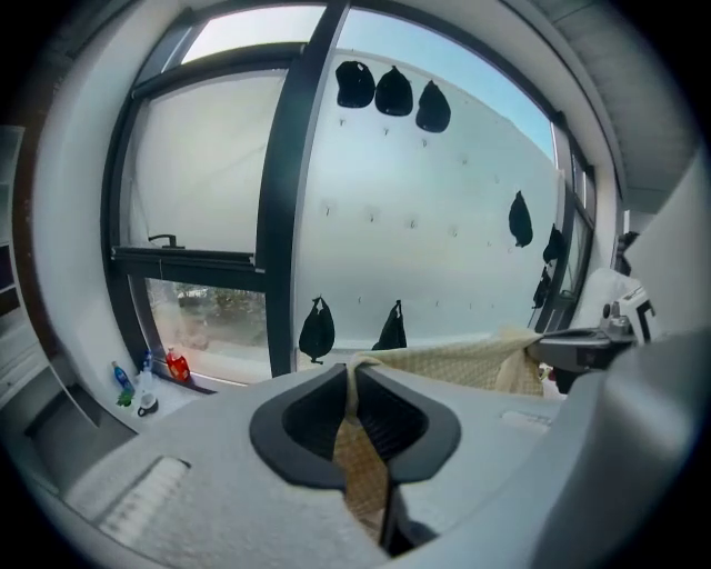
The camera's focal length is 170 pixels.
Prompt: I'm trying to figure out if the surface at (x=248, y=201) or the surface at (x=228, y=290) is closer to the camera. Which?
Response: surface at (x=248, y=201)

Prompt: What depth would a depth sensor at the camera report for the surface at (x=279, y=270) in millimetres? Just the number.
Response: 456

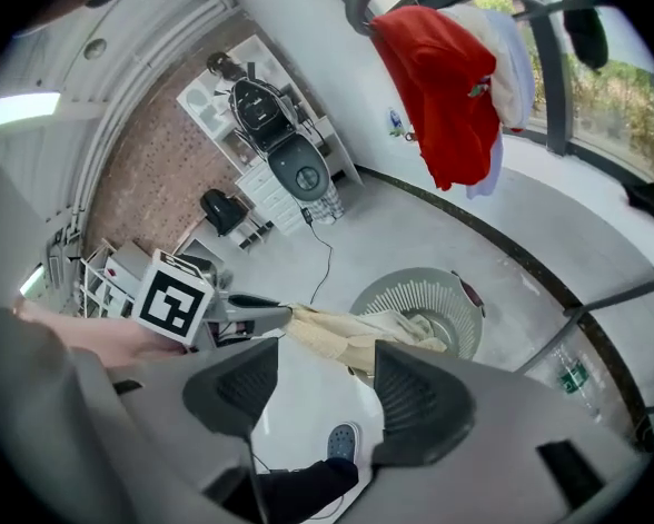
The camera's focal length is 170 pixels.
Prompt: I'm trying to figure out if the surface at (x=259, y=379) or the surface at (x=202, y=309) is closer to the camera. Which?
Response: surface at (x=259, y=379)

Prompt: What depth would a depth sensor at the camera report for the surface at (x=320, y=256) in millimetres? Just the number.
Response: 1237

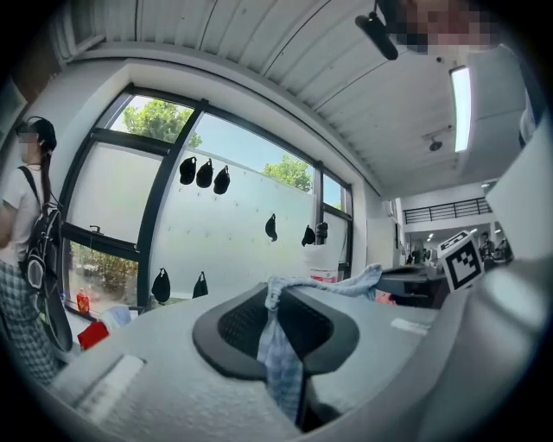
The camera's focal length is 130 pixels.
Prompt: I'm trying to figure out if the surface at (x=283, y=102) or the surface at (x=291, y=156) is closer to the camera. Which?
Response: surface at (x=283, y=102)

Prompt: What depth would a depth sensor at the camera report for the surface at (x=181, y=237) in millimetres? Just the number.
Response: 888

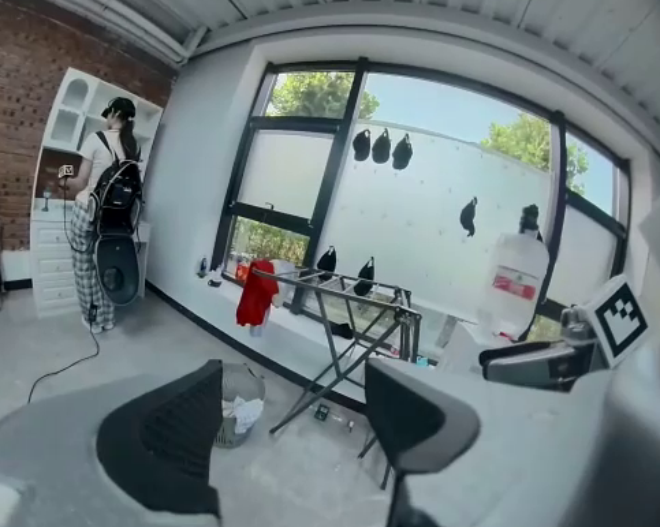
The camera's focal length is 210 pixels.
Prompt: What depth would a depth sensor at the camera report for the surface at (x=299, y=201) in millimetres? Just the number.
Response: 1579

